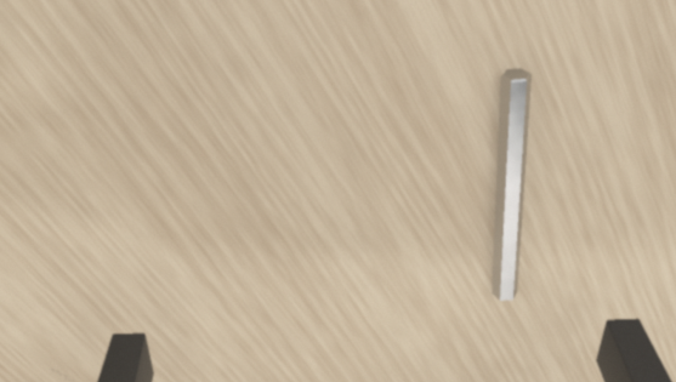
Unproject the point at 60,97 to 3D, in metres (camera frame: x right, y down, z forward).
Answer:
(-0.060, -0.020, 0.171)

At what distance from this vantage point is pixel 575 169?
18.3cm

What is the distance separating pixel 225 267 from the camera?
0.655ft

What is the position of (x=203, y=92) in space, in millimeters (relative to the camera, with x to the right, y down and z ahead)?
(-29, -21, 171)

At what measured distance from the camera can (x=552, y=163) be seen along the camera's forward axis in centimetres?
18.2

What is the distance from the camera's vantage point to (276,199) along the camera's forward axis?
0.615 feet

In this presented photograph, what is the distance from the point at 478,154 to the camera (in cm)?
18.1

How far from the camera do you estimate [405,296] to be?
20.6 centimetres

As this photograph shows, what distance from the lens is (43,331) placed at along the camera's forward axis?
212 millimetres

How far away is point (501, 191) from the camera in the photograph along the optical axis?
0.181m

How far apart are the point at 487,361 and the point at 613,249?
4.8cm

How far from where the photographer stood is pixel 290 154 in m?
0.180

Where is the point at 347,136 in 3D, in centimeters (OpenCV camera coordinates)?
(0.2, -1.2, 17.8)

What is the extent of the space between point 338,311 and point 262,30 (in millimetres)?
81
